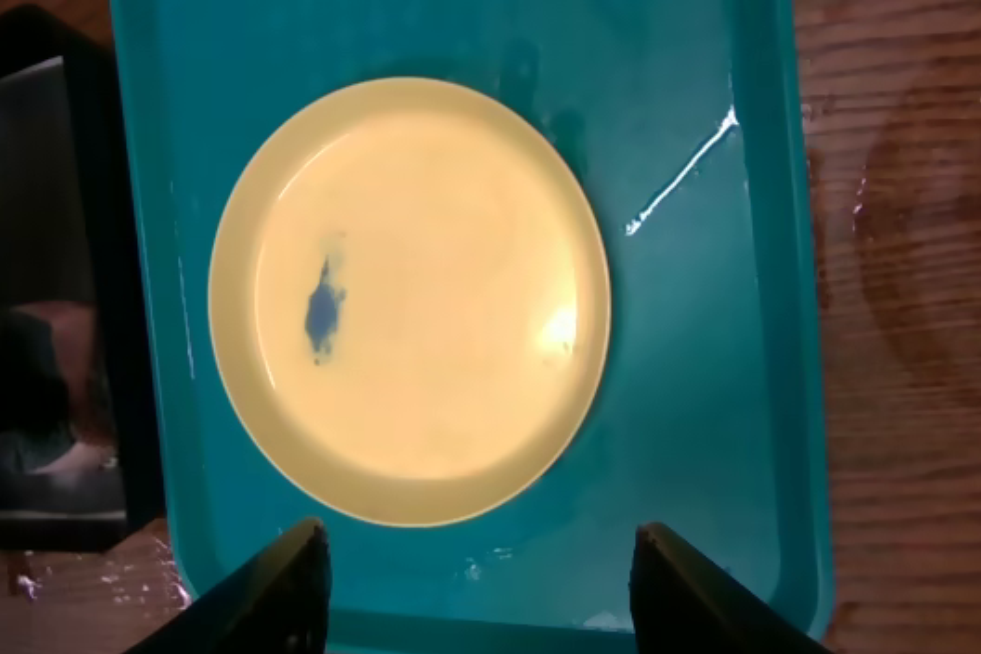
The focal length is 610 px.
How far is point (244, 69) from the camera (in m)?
0.290
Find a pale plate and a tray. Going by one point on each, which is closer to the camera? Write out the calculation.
Pale plate: at (411, 288), depth: about 26.7 cm
Tray: at (651, 82), depth: about 23.0 cm
Compare the depths: 23.0 < 26.7
Closer: tray
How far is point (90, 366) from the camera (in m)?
0.329
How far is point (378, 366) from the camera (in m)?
0.275
